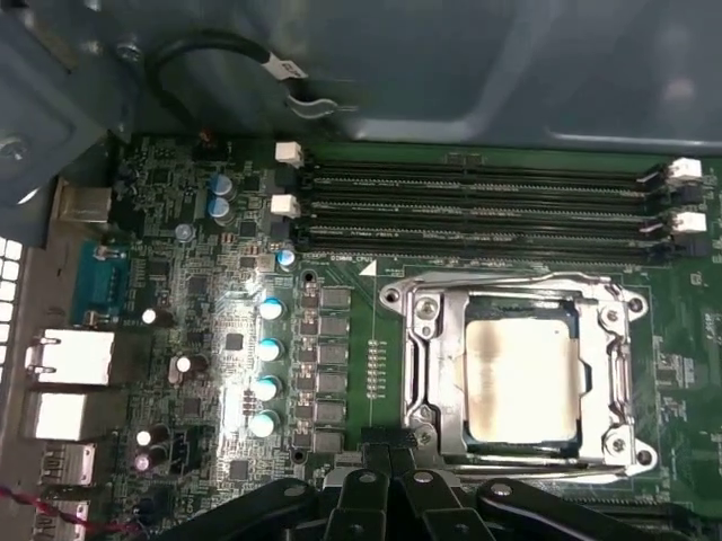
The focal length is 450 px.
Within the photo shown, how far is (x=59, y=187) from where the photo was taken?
15.0 cm

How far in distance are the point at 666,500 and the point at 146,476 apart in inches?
7.50

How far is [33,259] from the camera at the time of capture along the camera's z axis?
14.1 cm

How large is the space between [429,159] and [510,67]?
51 mm

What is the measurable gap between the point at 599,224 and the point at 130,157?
19.3cm

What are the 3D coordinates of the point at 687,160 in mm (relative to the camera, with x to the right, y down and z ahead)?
(121, -43, 164)

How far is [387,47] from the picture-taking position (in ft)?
0.439

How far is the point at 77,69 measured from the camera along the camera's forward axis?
0.117m

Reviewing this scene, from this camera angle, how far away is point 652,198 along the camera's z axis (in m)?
0.173

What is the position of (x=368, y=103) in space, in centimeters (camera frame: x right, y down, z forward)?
(0.3, -6.4, 16.5)

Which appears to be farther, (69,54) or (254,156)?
(254,156)

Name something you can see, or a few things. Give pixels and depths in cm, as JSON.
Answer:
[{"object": "cpu", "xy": [522, 377], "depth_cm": 16.1}]

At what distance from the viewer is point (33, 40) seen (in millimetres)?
102

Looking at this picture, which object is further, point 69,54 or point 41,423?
point 41,423

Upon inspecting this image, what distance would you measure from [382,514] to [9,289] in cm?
12.7

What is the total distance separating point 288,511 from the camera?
0.099m

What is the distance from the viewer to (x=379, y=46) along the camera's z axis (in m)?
0.133
